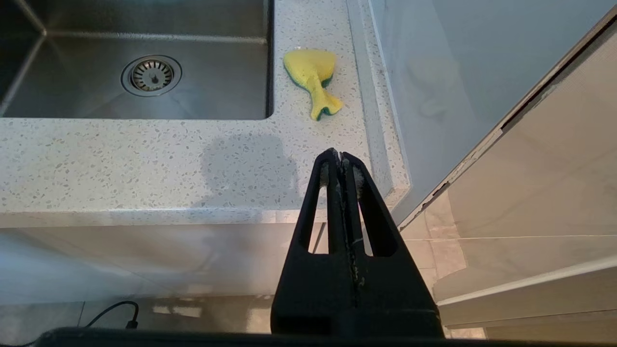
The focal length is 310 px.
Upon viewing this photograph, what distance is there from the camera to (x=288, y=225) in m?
0.336

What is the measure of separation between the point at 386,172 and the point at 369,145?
52mm

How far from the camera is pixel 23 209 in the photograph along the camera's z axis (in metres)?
0.268

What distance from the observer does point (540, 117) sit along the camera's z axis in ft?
0.528

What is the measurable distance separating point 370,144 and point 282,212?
0.117 metres

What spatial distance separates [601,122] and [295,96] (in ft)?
0.863

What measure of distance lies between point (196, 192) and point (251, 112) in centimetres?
33.6

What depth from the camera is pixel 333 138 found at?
0.330 meters

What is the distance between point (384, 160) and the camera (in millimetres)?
289

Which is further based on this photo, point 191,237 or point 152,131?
point 191,237

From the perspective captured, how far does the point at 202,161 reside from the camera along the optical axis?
0.987 ft

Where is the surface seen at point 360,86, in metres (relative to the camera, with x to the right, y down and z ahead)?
(0.057, -0.106, 0.364)

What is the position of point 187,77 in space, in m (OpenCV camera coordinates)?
(-0.251, -0.200, 0.618)

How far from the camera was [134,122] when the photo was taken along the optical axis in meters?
0.313

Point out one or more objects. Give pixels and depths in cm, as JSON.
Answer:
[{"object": "yellow sponge", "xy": [314, 77], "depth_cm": 33.6}]

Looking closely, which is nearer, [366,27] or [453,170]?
[453,170]

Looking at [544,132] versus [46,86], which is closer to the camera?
[544,132]

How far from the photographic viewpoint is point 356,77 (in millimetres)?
373
